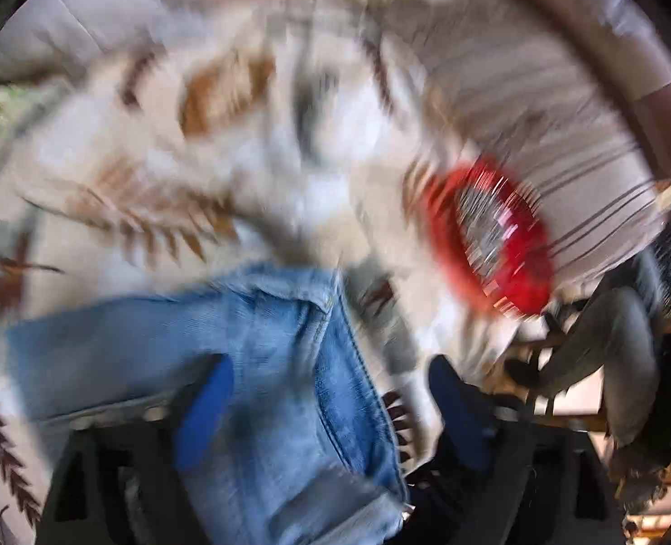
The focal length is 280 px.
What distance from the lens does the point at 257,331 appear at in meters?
0.160

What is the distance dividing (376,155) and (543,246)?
274mm

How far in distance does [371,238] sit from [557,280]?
31.2 cm

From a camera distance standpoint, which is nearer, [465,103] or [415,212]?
[415,212]

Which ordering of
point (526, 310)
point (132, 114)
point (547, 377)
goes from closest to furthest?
point (132, 114) → point (526, 310) → point (547, 377)

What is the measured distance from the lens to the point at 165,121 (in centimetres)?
20.0

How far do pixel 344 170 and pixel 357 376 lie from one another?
19.3 cm

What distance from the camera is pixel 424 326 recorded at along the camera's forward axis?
25.1 centimetres

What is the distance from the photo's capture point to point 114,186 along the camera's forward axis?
0.171 metres

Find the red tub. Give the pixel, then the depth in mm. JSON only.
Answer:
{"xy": [488, 239], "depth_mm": 317}

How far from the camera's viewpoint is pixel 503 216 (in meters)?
0.336

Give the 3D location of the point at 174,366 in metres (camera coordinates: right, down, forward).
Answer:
(-0.091, 0.053, 0.133)

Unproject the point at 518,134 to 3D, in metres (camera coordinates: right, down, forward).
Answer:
(0.283, -0.216, 0.323)

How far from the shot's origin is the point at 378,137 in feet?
0.977

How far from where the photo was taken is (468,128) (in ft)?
1.191

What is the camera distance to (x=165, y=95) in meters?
0.204

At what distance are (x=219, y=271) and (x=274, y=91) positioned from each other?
7.99 inches

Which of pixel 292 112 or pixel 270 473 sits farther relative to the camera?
pixel 292 112
